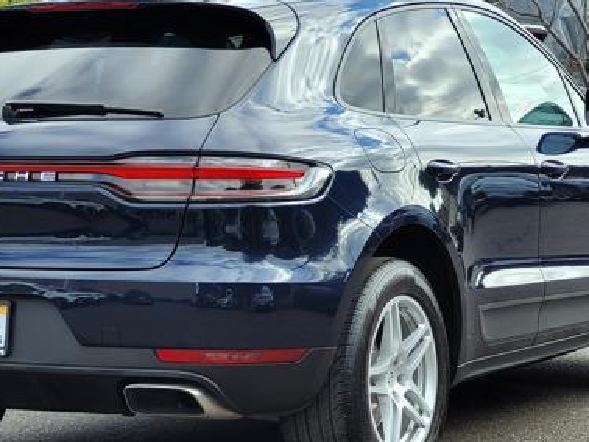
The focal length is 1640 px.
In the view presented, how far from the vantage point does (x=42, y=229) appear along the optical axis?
493cm

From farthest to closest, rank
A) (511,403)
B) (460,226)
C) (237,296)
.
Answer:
1. (511,403)
2. (460,226)
3. (237,296)

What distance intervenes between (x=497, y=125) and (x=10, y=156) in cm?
209

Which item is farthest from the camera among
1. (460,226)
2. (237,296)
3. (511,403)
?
(511,403)

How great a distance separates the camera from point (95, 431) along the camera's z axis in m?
6.69

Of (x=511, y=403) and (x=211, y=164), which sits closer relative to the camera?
(x=211, y=164)

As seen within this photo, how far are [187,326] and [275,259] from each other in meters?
0.32

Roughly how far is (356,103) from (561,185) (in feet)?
4.70

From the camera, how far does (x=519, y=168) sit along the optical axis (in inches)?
245

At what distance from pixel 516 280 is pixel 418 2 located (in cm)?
111

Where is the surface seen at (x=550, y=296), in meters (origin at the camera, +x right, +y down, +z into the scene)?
(1.01, 0.30, 6.50)

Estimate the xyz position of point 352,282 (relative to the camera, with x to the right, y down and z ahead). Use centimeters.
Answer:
(18, 19, 506)

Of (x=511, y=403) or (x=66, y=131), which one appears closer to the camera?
(x=66, y=131)

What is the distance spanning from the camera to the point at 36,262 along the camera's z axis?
4.91 metres

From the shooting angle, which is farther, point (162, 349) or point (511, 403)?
point (511, 403)

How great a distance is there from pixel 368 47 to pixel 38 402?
1.70 metres

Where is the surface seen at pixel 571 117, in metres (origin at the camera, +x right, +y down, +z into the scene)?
(1.16, -0.44, 6.94)

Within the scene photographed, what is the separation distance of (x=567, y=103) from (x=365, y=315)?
225 cm

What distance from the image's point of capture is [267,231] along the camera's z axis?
15.8 ft

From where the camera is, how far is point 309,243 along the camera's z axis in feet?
16.1

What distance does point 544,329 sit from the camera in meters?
6.53

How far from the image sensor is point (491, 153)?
606 cm

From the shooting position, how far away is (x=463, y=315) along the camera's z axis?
19.1 ft
